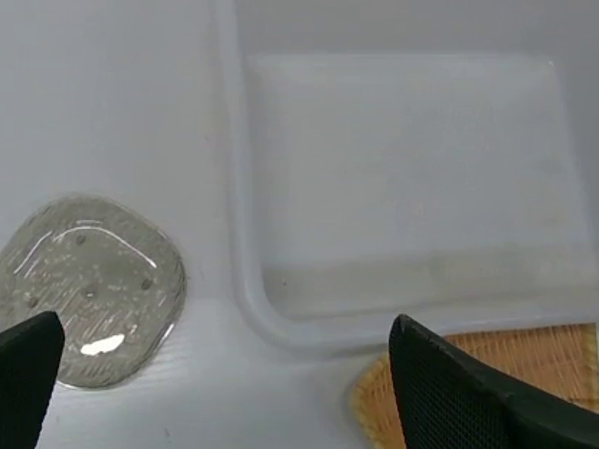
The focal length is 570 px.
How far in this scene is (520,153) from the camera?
22.45 inches

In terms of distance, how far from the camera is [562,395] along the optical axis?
1.639 feet

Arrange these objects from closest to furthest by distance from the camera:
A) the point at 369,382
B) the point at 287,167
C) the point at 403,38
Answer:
the point at 369,382 < the point at 287,167 < the point at 403,38

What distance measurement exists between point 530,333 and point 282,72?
320 mm

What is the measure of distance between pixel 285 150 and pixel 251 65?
3.43 inches

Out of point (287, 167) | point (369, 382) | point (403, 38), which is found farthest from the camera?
point (403, 38)

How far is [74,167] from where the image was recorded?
1.515 feet

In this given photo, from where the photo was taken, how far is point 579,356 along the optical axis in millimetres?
498

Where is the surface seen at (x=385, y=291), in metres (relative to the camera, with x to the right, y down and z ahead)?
(0.073, 0.059, 0.498)

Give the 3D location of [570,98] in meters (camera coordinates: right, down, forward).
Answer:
(0.266, -0.124, 0.592)

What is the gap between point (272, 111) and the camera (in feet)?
1.702

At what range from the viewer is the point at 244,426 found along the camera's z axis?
0.439m

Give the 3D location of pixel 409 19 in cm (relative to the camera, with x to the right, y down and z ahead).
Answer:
(10.1, -19.1, 55.1)

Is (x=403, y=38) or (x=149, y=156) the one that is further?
(x=403, y=38)

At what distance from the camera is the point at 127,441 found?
1.363 feet

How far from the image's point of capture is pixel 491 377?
102 mm

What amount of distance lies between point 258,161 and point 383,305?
16.6 centimetres

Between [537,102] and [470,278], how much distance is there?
201mm

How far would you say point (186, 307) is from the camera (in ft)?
1.487

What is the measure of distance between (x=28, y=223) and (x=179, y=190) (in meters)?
0.126

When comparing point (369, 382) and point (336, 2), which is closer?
point (369, 382)

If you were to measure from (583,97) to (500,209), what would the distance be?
0.455 ft
